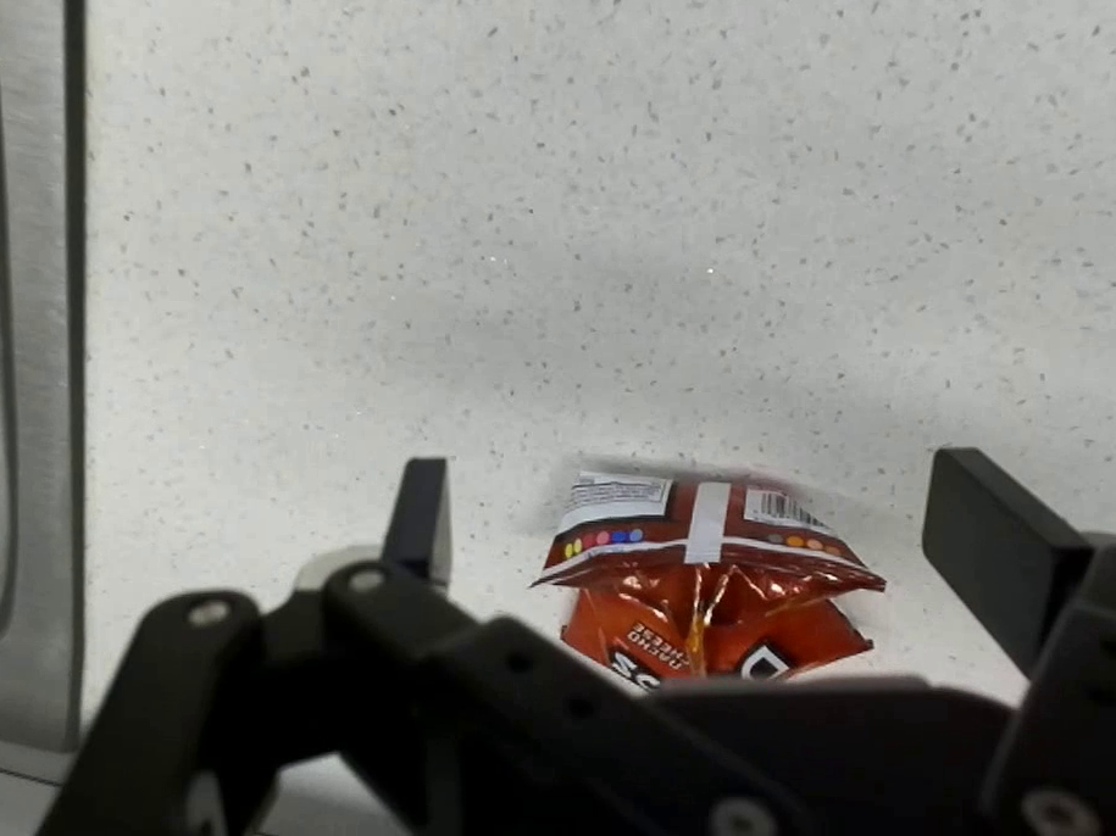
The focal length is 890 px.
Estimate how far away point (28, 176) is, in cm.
32.3
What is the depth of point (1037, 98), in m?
0.28
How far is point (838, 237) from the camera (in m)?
0.31
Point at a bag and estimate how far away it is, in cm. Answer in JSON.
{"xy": [661, 592], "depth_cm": 31.2}
